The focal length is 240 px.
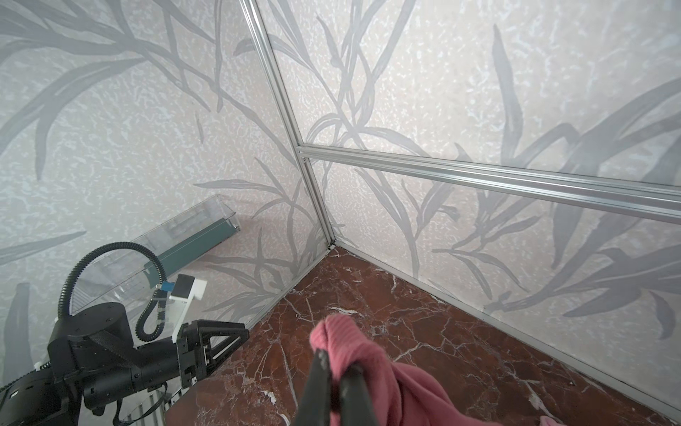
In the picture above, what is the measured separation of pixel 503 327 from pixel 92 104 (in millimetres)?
1034

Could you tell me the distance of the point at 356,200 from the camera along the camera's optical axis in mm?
785

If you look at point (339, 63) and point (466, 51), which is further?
point (339, 63)

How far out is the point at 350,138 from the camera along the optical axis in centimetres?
65.0

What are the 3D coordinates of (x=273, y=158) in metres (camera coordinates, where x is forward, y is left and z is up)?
(0.792, 0.191, 0.173)

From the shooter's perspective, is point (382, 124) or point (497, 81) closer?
point (497, 81)

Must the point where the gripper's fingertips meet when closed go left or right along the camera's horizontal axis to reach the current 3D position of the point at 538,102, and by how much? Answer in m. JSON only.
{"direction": "right", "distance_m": 0.299}

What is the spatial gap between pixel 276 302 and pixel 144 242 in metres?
0.428

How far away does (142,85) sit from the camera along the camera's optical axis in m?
0.537

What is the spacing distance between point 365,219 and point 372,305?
10.05 inches

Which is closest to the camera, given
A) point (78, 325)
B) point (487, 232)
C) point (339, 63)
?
point (78, 325)

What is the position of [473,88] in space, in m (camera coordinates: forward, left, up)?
(0.391, -0.231, 0.193)

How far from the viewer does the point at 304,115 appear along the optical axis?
2.431 ft

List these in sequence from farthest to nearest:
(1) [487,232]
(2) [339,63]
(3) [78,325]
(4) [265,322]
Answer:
1. (4) [265,322]
2. (2) [339,63]
3. (1) [487,232]
4. (3) [78,325]

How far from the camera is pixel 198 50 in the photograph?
0.589m

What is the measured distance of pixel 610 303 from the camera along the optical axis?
417mm

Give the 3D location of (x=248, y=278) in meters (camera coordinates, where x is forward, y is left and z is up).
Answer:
(0.836, 0.290, -0.209)

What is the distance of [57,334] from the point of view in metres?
0.282

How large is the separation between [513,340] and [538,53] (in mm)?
551

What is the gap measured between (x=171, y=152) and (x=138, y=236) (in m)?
0.213

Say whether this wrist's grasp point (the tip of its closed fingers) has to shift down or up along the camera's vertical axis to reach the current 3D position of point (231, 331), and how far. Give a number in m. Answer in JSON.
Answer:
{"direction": "down", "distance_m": 0.133}

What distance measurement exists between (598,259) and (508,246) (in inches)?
4.99

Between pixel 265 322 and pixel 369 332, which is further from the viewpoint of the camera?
pixel 265 322

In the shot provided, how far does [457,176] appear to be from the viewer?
0.458 meters

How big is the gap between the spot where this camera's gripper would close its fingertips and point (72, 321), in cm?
39.2

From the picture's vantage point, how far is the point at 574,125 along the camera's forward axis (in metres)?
0.331

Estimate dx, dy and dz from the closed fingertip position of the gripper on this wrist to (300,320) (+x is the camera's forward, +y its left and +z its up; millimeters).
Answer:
(665, 97, -265)
